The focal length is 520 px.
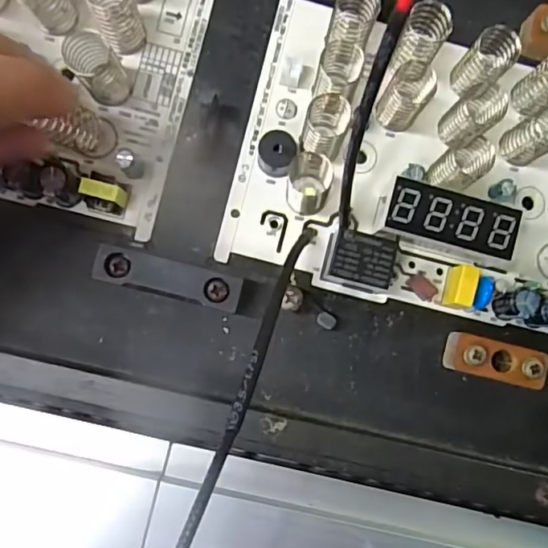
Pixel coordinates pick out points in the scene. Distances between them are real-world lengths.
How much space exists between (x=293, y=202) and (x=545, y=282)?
0.293ft

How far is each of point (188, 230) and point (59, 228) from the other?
41mm

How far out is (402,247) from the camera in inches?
6.86

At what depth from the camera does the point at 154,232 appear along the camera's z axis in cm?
17.2

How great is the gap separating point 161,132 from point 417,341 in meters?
0.109

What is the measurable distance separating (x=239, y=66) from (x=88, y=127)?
0.171 feet

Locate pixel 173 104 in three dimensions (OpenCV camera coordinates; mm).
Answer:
(-32, -55, 175)

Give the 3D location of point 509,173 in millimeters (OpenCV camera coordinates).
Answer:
(80, -34, 177)

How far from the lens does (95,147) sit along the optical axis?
0.172m

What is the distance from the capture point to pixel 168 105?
0.575 feet

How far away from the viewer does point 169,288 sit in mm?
159

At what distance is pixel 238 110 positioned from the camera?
0.577 ft

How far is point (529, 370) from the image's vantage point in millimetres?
159

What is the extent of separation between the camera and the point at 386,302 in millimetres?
172

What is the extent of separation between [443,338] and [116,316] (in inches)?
4.22

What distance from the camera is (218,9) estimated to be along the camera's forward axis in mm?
179

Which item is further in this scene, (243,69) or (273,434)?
(243,69)

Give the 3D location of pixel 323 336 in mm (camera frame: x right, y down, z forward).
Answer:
(16, 20, 170)

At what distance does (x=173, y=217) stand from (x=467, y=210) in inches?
3.64
